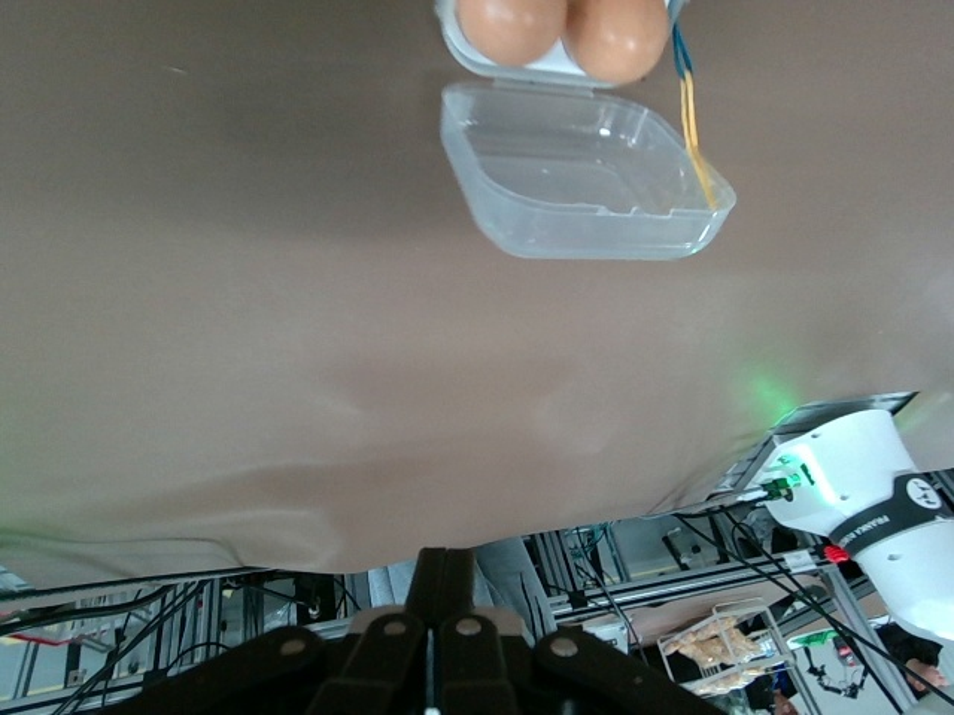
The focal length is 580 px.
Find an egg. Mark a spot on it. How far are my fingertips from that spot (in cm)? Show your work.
Where the fingertips would meet: at (445, 582), depth ≈ 16.4 cm
Egg: at (512, 30), depth ≈ 22.0 cm
Ahead = object depth - fingertip depth = 22.0 - 16.4 = 5.6 cm
Right of the fingertips ≈ 2.2 cm
Down from the fingertips ≈ -19.0 cm
Distance = sqrt(ahead^2 + right^2 + down^2) = sqrt(5.6^2 + 2.2^2 + (-19.0)^2) = 19.9 cm
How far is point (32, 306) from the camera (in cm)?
33.3
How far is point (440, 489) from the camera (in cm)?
64.3
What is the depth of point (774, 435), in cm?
75.4
